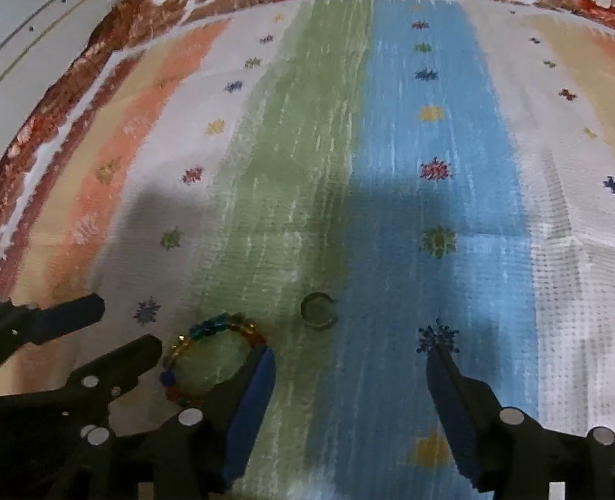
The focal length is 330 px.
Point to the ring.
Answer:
[318,310]

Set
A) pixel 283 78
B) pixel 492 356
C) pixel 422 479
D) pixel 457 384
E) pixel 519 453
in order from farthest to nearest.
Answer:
1. pixel 283 78
2. pixel 492 356
3. pixel 422 479
4. pixel 457 384
5. pixel 519 453

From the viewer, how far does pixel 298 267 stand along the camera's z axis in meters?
0.20

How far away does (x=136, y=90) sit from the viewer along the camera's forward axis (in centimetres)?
40.3

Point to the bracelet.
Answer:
[208, 354]

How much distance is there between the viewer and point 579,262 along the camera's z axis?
0.505ft

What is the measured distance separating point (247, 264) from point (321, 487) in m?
0.14

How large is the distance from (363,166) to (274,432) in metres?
0.18

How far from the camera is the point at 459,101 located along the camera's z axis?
0.24m

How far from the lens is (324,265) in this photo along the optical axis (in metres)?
0.20

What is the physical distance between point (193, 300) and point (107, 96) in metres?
0.45

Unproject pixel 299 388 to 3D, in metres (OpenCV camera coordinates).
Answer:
(-0.006, 0.074, 0.168)

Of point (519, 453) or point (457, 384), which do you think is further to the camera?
point (457, 384)

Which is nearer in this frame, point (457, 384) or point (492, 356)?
point (457, 384)

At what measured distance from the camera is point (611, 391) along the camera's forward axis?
0.372 feet

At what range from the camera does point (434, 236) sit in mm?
189

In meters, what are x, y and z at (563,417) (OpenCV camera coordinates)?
(0.131, 0.087, 0.118)

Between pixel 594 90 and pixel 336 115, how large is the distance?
10.84 inches

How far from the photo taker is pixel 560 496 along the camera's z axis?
0.10 m
